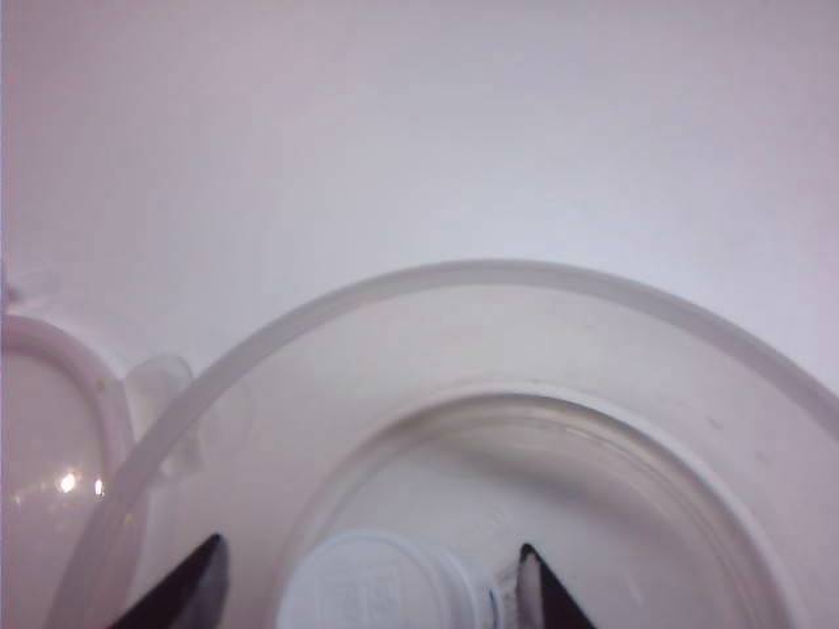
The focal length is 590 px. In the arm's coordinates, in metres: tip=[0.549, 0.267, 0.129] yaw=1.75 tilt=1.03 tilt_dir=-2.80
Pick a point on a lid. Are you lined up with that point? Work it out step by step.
Lid: pixel (479, 409)
Spot straight below the gripper: (469, 571)
Error right in the picture ≈ 0.004 m
Error up in the picture ≈ 0.044 m
Picture right, in the arm's axes = (cos(yaw), sin(yaw)) = (cos(1.75), sin(1.75)) = (-0.178, 0.984)
Picture up, in the arm's axes = (-sin(yaw), cos(yaw)) = (-0.984, -0.178)
Move = error right × picture right + error up × picture up = 0.004 × (-0.178, 0.984) + 0.044 × (-0.984, -0.178) = (-0.044, -0.004) m
Goal = tip + move = (0.549, 0.267) + (-0.044, -0.004) = (0.505, 0.263) m
Length of the move = √((-0.044)² + (-0.004)²) = 0.044 m
Lined up (within 0.02 m)? 0.044 ≥ 0.02, so no
